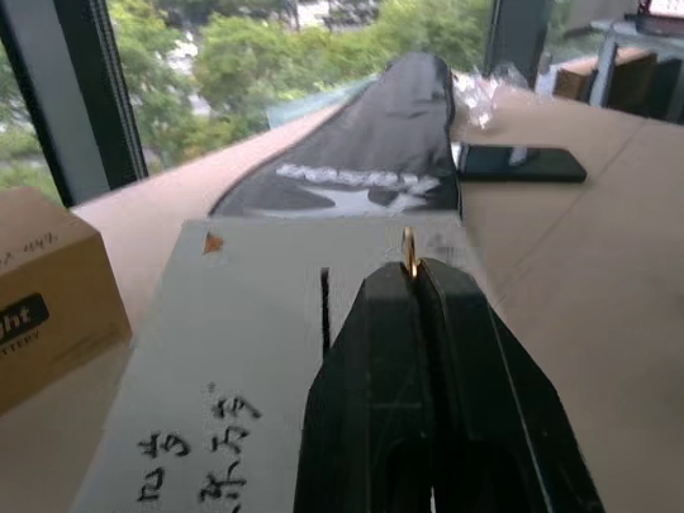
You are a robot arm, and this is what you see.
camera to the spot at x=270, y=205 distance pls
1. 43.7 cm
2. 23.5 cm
1
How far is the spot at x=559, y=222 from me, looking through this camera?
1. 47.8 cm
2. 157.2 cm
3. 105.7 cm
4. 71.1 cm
1
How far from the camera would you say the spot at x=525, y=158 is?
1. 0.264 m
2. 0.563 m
2
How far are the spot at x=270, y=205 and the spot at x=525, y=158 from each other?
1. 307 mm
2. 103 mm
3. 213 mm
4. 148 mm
1
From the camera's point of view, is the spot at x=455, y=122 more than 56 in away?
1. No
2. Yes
1
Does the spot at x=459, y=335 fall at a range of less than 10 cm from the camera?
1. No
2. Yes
2
